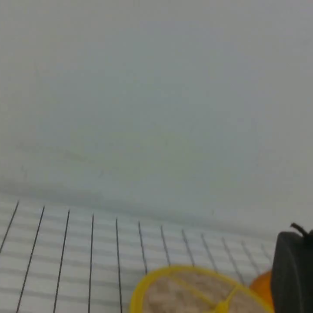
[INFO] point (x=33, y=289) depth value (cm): 50
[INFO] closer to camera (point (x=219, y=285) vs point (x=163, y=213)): point (x=219, y=285)
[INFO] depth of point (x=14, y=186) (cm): 73
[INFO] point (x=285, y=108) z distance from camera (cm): 74
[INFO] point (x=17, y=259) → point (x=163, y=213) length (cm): 33
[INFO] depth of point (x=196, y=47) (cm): 67
